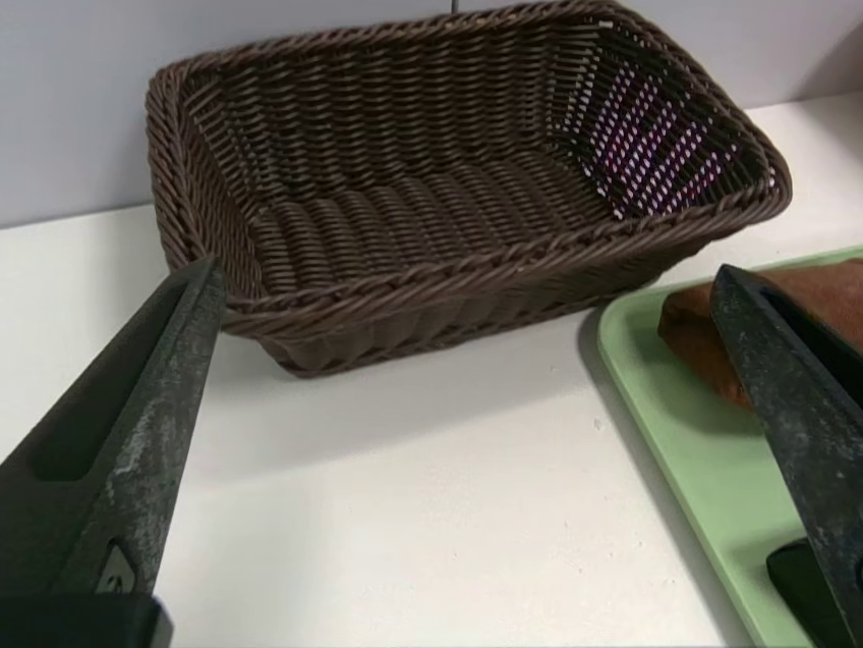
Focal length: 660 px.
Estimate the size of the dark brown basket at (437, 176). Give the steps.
Actual size ≈ 29.4 cm
Edge pixels: (161, 234), (746, 117)
Size in pixels = √((746 − 161)² + (234 − 117)²) = 597 px
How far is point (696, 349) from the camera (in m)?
0.34
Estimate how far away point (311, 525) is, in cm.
30.4
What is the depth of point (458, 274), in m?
0.27
